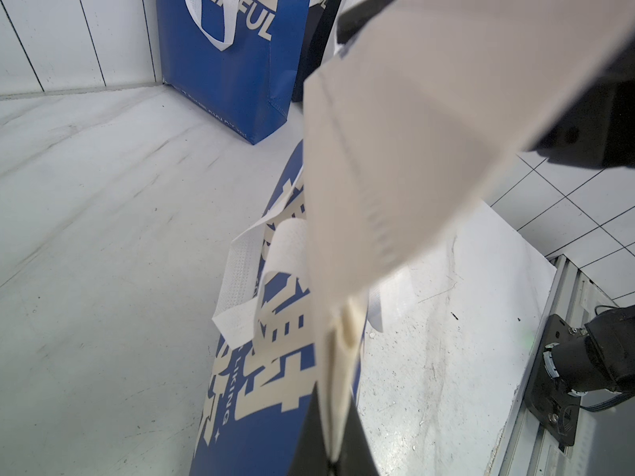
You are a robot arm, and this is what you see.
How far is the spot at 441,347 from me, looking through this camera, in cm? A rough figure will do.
36 cm.
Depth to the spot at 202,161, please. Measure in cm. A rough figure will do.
39 cm.
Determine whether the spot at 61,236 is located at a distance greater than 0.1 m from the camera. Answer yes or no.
Yes.
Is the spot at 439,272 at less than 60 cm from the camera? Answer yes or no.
Yes.
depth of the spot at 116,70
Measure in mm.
440 mm.
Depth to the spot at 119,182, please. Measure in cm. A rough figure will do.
33 cm.
